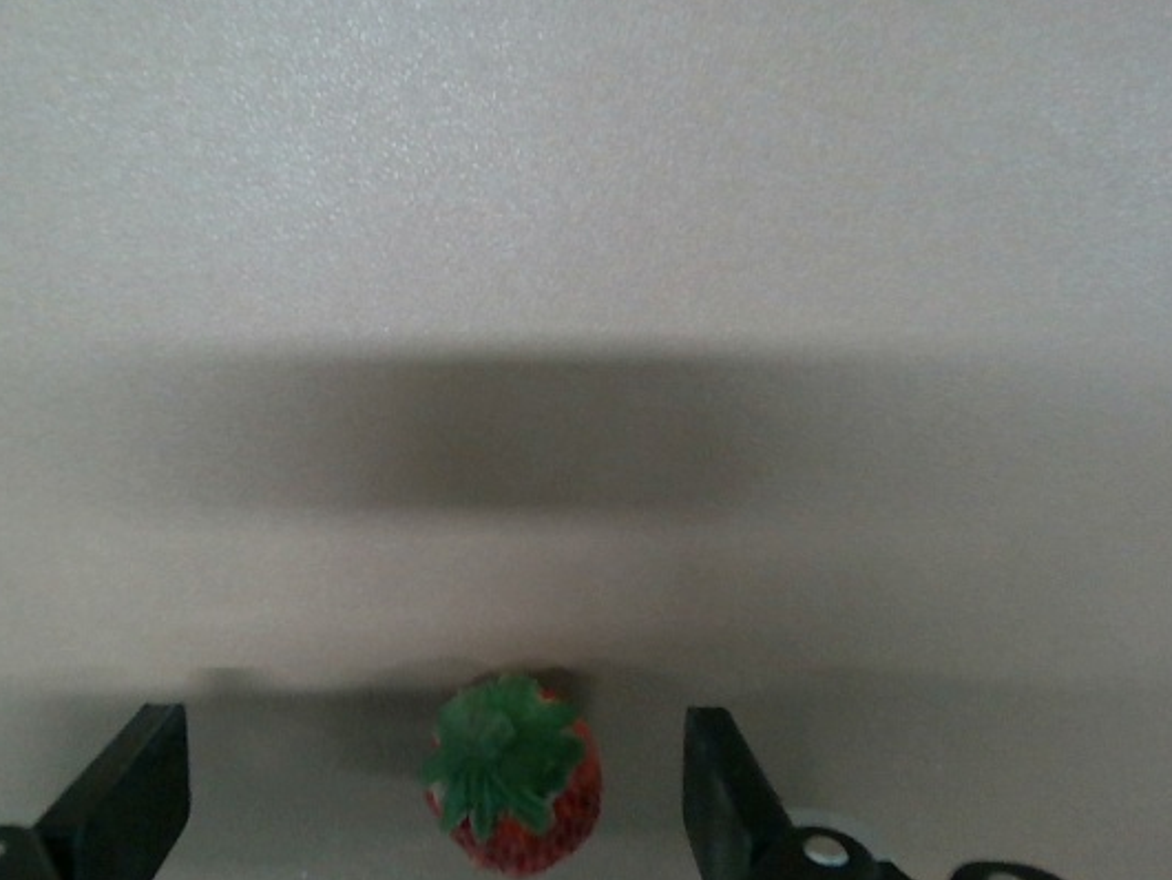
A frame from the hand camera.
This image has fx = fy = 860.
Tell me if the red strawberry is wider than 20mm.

Yep.

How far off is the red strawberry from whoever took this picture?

143mm.

